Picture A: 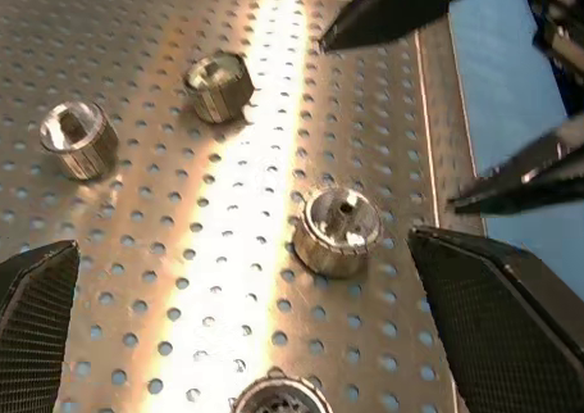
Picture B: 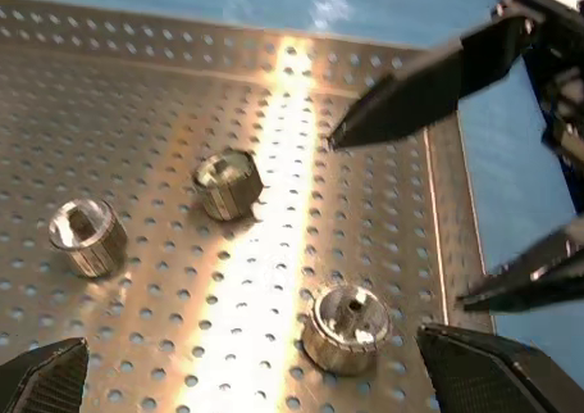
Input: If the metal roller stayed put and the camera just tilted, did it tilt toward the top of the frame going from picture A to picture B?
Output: Yes.
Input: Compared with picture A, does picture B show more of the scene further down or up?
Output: Up.
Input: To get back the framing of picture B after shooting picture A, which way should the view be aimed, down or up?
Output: Up.
